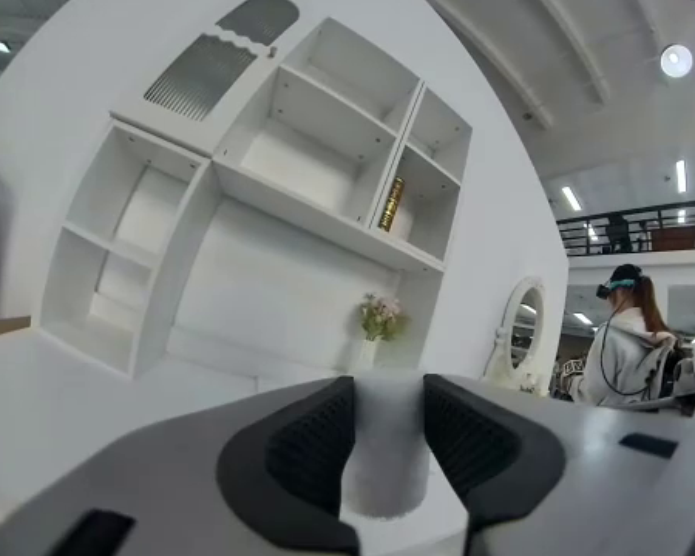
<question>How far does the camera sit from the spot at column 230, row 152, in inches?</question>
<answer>About 21.1 inches.</answer>
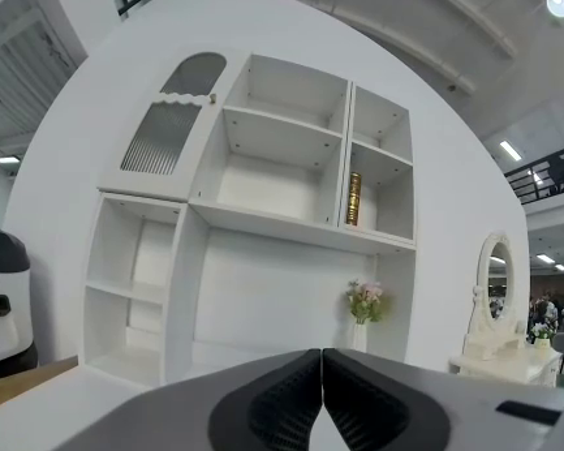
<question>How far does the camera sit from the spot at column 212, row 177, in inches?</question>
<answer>About 25.9 inches.</answer>
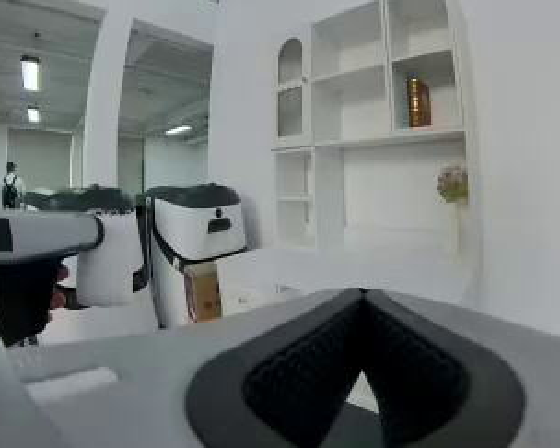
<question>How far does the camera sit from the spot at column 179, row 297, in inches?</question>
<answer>About 62.6 inches.</answer>
